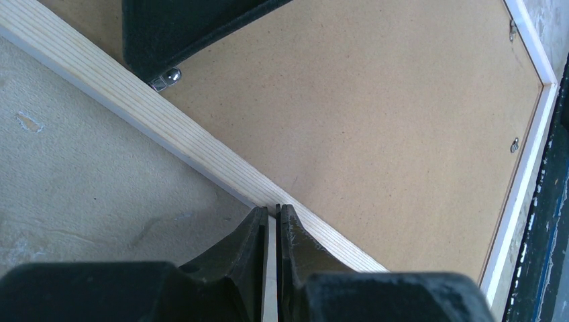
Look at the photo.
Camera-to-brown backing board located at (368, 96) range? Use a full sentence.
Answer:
The brown backing board located at (368, 96) appears at a camera distance of 0.200 meters.
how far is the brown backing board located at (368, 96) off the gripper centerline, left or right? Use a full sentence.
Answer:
The sideways correction needed to align the end effector with the brown backing board located at (368, 96) is 0.063 meters to the right.
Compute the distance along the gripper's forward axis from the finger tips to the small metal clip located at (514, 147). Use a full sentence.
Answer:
In the pointing direction, the distance still to close between the jaws and the small metal clip located at (514, 147) is 0.145 meters.
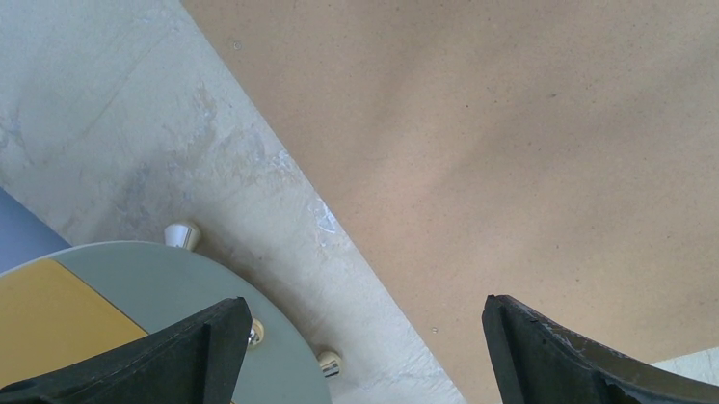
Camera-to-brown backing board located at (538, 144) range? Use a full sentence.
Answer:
The brown backing board located at (538, 144) appears at a camera distance of 0.234 meters.
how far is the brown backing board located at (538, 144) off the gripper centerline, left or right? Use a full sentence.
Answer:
The sideways correction needed to align the end effector with the brown backing board located at (538, 144) is 0.092 meters to the right.
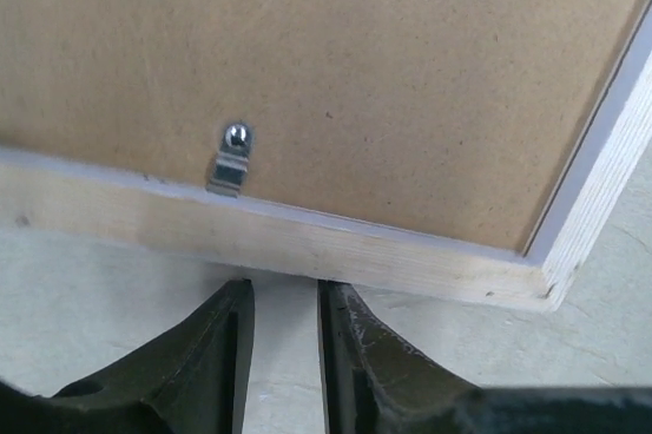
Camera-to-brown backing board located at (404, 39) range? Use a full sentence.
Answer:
The brown backing board appears at a camera distance of 0.129 meters.
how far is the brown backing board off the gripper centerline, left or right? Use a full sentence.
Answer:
The sideways correction needed to align the end effector with the brown backing board is 0.031 meters to the right.
